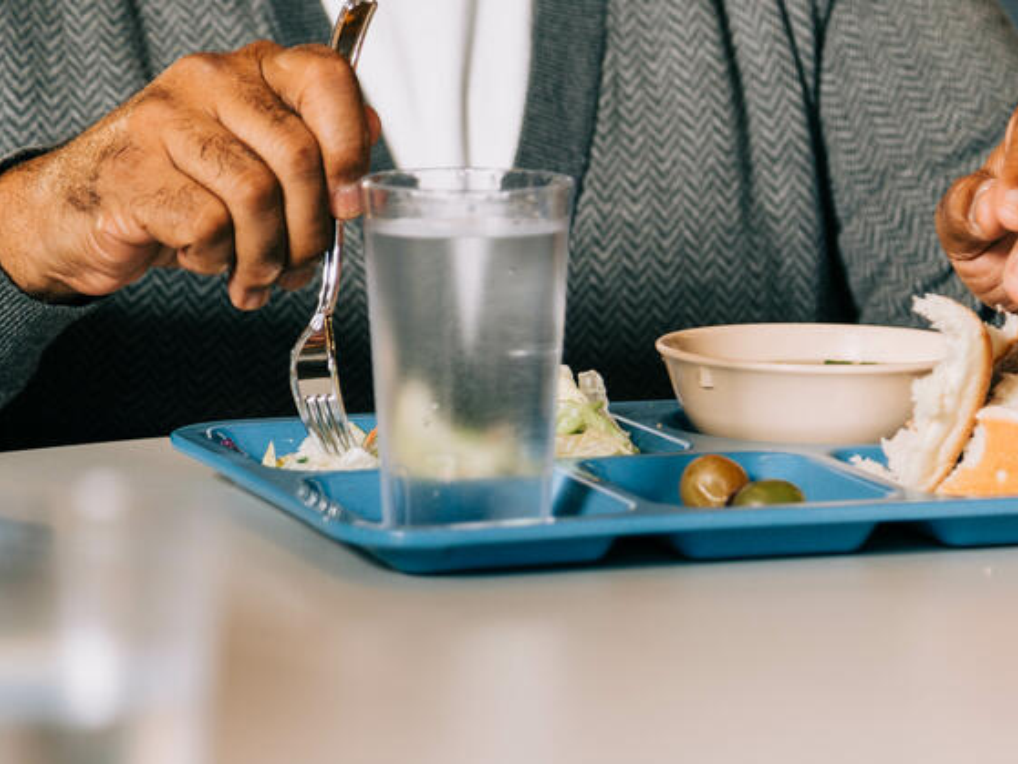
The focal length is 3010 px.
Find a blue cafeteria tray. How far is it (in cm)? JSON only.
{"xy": [717, 536], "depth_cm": 95.6}
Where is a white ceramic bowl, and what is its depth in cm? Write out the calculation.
Pixel: (801, 378)
Opposite edges: (674, 378), (942, 356)
Span in the image = sqrt((942 - 674)^2 + (378 - 356)^2) = 269 px
True span: about 10.2 cm
Distance = focal length * true span / span in the image = 3010 * 10.2 / 269 = 114.1 cm
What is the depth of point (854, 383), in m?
1.11
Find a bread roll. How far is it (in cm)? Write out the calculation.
Pixel: (944, 396)
Opposite edges: (914, 487), (971, 310)
Span in the image = sqrt((971 - 914)^2 + (487 - 310)^2) = 186 px
True span: about 6.4 cm
Distance = focal length * true span / span in the image = 3010 * 6.4 / 186 = 103.6 cm
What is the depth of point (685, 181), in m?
1.48
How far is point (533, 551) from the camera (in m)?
0.94
